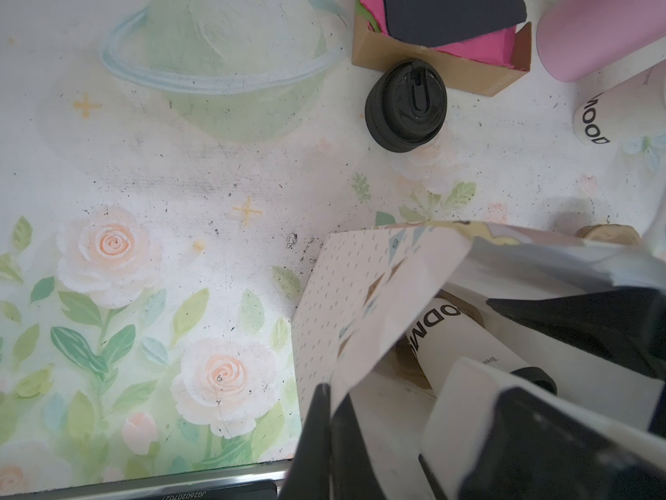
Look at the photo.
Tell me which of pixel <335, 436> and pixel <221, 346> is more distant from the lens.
Pixel <221, 346>
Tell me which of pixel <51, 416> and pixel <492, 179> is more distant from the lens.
Pixel <492, 179>
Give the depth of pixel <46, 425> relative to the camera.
280mm
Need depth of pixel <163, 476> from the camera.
306mm
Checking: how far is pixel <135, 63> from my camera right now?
289mm
